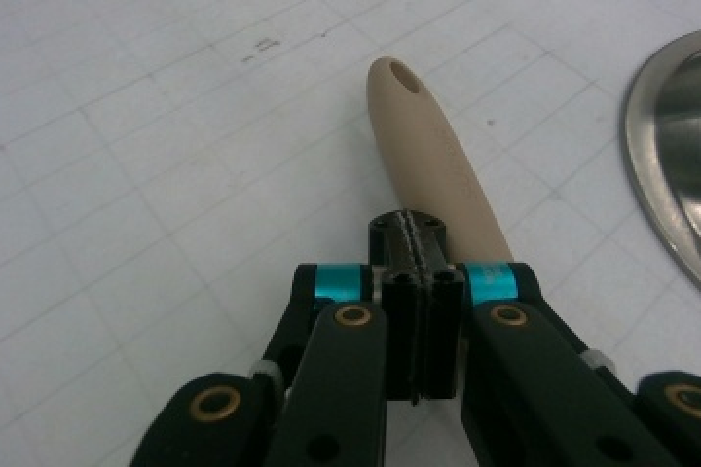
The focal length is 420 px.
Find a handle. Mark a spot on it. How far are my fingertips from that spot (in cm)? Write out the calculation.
Where the fingertips would meet: pixel (393, 257), depth ≈ 11.2 cm
Handle: pixel (429, 137), depth ≈ 9.9 cm
Ahead = object depth − fingertip depth = 9.9 − 11.2 = -1.3 cm
Right of the fingertips ≈ 0.7 cm
Down from the fingertips ≈ -2.9 cm
Total distance = √(ahead² + right² + down²) = √((-1.3)² + 0.7² + (-2.9)²) = 3.3 cm
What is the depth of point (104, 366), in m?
0.098
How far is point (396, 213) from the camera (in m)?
0.091
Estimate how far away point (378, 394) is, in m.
0.050
